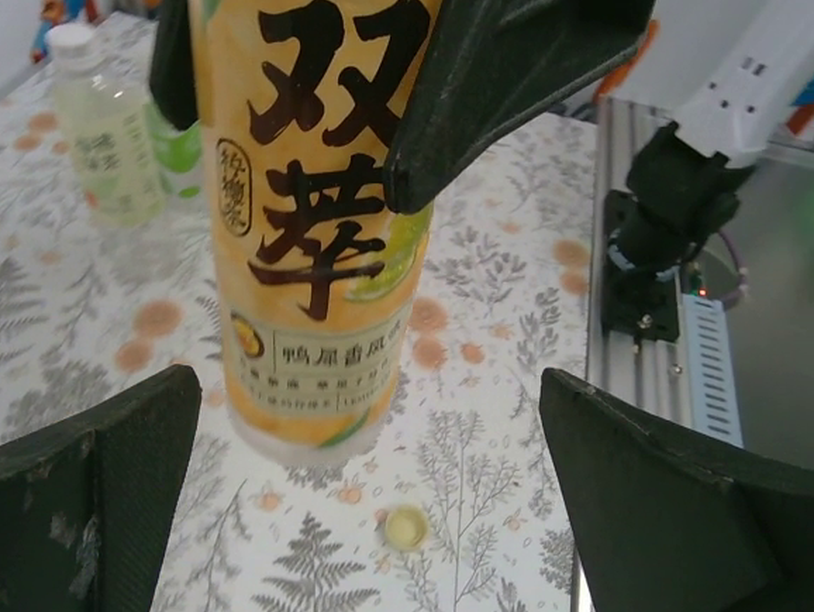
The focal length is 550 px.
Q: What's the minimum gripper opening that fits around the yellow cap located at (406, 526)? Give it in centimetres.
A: 3 centimeters
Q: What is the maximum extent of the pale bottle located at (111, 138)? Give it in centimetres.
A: 15 centimeters
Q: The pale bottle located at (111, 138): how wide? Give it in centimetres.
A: 6 centimeters
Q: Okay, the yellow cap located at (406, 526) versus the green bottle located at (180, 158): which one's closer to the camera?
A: the yellow cap
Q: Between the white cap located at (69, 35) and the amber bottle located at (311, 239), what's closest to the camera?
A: the amber bottle
